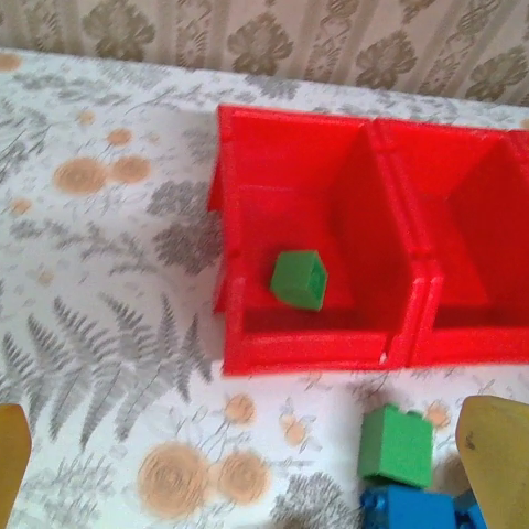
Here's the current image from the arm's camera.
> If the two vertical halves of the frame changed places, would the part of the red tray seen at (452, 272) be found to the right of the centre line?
No.
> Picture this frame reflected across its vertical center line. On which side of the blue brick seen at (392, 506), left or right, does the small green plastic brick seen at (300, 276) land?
Right.
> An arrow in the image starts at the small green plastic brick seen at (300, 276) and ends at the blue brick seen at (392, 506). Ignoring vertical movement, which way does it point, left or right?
Right.
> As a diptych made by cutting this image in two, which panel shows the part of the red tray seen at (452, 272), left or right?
Right.
